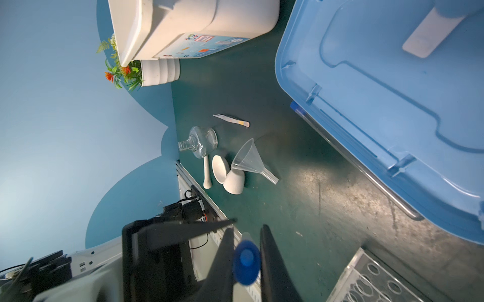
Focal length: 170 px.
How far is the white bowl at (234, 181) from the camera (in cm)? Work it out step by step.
Real size ≈ 4.0 cm
Edges: (225, 179), (244, 183)
Size in pixels = √((244 - 225)² + (183 - 179)²) = 19 px
Depth = focal length · real size / size in pixels = 170 · 4.0 / 19 = 35.8 cm
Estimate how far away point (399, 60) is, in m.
0.140
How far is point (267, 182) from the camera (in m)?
0.309
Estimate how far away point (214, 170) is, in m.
0.433
